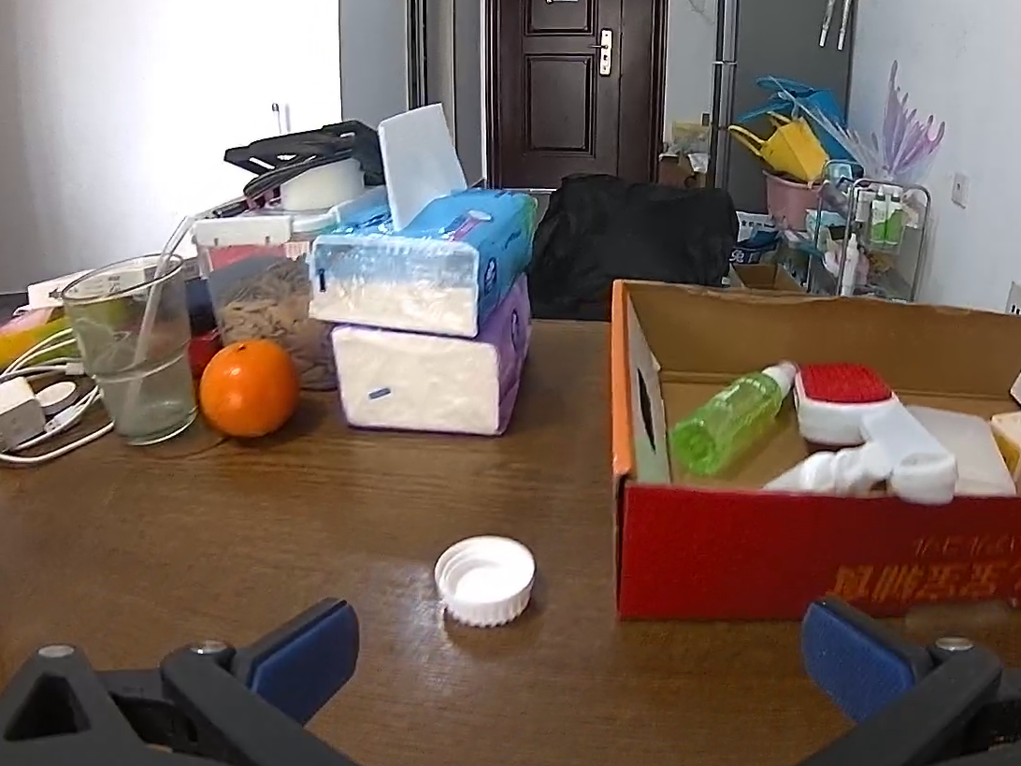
Input: Do you know how wide the white bottle cap is? Measure in millimetres. Roughly is fine. Format: JSON
Output: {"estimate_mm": 42}
Input: Need depth of the red cardboard box from the camera. Measure in millimetres. Roughly is fine. Format: JSON
Output: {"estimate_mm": 255}
Input: How far back from the lens is the white bottle cap? Measure in millimetres. Roughly is fine. Format: JSON
Output: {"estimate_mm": 284}
